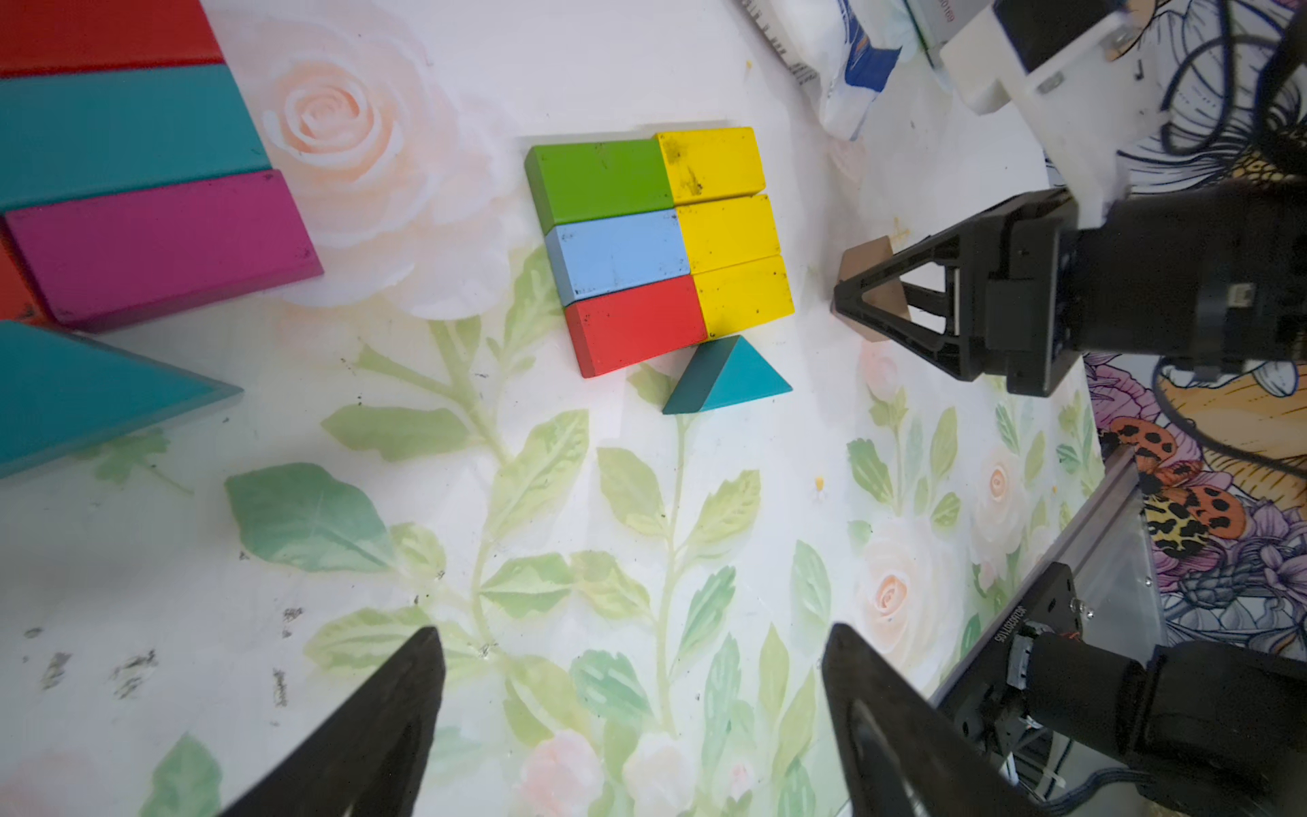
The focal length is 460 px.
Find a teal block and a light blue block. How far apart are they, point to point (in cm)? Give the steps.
Teal block: pixel (728, 376), depth ~ 20.3 cm
Light blue block: pixel (619, 253), depth ~ 19.7 cm
Offset across the image ~ 6.9 cm
Depth offset = 20.3 - 19.7 = 0.6 cm
Total distance = sqrt(offset across the image**2 + depth offset**2) = sqrt(6.9**2 + 0.6**2) = 6.9 cm
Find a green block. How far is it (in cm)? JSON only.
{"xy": [601, 180], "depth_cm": 19.5}
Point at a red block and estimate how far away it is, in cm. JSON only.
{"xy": [633, 325], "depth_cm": 19.8}
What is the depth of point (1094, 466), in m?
0.451
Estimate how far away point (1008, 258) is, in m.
0.180
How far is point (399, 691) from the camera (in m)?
0.079
